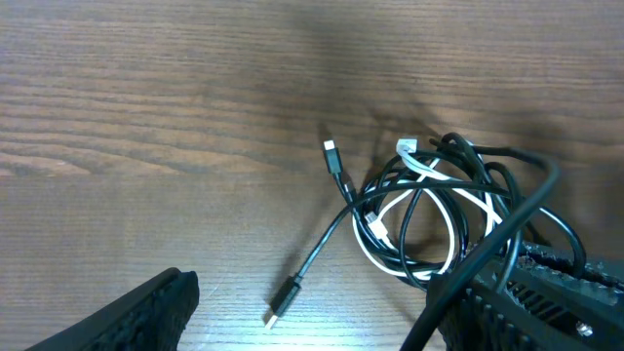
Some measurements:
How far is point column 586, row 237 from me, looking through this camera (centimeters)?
Maybe 28.7cm.
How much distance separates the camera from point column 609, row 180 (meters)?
That's 0.297m.
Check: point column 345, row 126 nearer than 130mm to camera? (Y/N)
N
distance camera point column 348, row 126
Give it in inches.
Looks like 11.3in.
